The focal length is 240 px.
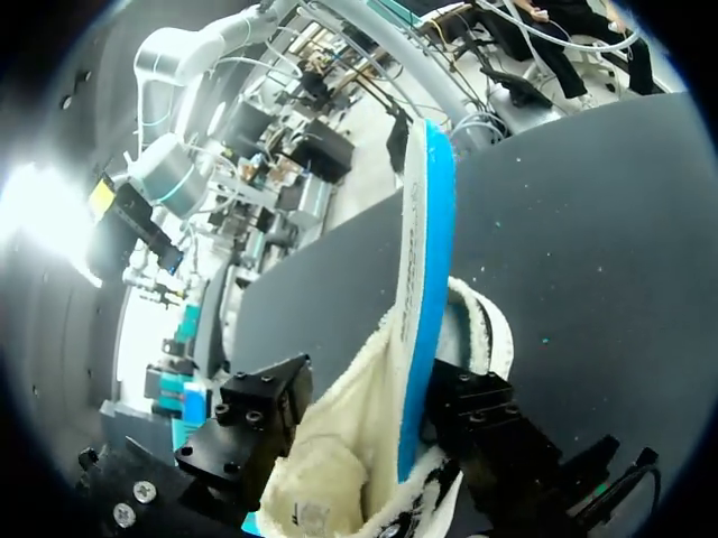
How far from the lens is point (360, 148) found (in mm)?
2118

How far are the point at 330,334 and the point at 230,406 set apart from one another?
19.0 cm

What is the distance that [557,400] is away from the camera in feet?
0.295

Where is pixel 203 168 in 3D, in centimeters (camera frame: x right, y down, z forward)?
(-130.0, -85.3, 137.0)

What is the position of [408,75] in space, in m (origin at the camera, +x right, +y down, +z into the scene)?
(0.483, -2.511, 2.114)

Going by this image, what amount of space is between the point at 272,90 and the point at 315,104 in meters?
1.992

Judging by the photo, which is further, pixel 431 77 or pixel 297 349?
pixel 431 77

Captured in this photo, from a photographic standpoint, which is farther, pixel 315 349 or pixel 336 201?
pixel 336 201

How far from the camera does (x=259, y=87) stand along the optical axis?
3.627 meters

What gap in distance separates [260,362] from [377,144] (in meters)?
2.072

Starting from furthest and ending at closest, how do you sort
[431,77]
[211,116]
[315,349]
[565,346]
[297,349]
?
[211,116], [431,77], [297,349], [315,349], [565,346]

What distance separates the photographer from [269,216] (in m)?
2.288

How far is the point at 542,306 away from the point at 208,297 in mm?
1980

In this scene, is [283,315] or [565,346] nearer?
[565,346]

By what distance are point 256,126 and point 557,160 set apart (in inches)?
92.35

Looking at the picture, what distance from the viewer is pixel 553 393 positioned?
93 mm

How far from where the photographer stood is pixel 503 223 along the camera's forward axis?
152 millimetres

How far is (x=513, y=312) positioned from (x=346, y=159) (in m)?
2.280

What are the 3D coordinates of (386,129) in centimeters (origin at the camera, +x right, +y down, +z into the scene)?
(15.5, -138.9, 190.7)

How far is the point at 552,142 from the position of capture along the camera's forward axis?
129 mm

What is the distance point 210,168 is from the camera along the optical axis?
1427mm

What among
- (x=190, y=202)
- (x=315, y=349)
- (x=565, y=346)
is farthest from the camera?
(x=190, y=202)

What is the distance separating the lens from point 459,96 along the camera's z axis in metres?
0.698
